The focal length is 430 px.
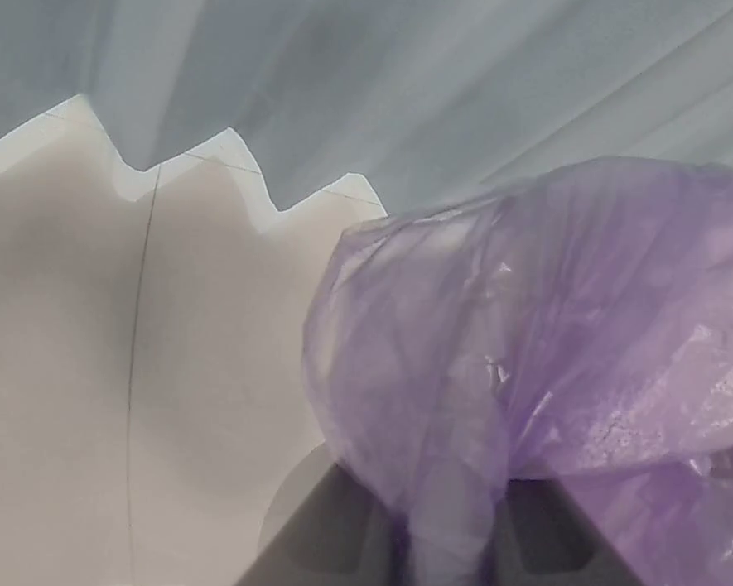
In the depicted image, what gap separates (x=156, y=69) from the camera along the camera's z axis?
35.4 centimetres

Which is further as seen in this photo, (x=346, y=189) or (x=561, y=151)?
(x=346, y=189)

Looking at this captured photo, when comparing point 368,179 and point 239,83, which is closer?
point 239,83

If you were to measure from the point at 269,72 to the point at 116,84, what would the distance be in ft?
0.567

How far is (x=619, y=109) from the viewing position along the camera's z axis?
0.478 m

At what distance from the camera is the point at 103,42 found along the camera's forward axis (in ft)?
1.205

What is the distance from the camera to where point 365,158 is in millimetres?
637

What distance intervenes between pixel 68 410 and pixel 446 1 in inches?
20.81

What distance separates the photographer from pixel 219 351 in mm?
509

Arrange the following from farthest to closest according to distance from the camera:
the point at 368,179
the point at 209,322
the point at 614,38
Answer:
the point at 368,179 → the point at 209,322 → the point at 614,38

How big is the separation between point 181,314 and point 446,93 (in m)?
0.422

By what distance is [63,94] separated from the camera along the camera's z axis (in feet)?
1.386

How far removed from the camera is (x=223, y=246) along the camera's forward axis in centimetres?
55.3

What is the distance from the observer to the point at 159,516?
416 mm

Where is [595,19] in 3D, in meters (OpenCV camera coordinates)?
(0.238, -0.279, 0.345)

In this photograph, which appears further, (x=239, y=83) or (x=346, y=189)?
(x=346, y=189)

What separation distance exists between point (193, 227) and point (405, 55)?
34.1 centimetres

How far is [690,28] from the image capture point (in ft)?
0.967

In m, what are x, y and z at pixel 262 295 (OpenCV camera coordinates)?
(-0.135, 0.006, 0.566)

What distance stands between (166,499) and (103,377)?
13.8cm

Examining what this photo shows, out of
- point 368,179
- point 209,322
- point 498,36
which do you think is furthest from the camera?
point 368,179

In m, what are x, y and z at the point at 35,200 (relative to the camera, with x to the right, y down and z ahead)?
(-0.388, -0.085, 0.433)

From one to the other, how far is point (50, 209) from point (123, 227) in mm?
89
